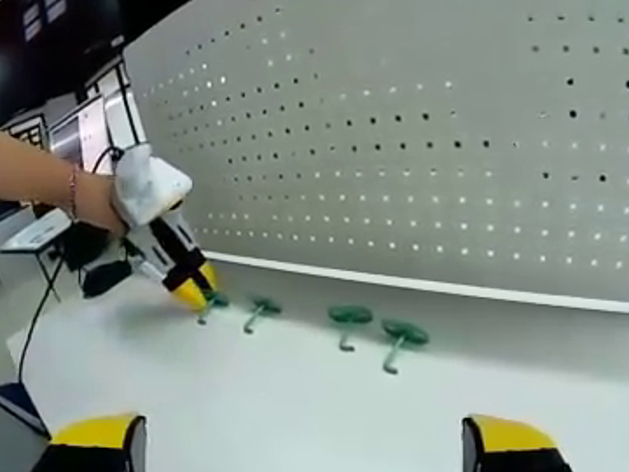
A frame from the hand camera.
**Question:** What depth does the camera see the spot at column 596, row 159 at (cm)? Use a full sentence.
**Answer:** From the lens, the spot at column 596, row 159 is about 22.9 cm away.

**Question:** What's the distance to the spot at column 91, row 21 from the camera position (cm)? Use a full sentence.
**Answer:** From the lens, the spot at column 91, row 21 is about 56.7 cm away.

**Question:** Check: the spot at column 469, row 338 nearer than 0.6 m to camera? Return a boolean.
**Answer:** True

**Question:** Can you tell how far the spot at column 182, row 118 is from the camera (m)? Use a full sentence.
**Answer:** The estimated depth of the spot at column 182, row 118 from the camera is 0.474 m.

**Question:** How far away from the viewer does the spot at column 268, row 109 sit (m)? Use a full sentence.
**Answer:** Relative to the camera, the spot at column 268, row 109 sits at a depth of 0.390 m.

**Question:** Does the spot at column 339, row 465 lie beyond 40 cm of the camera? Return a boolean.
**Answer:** False

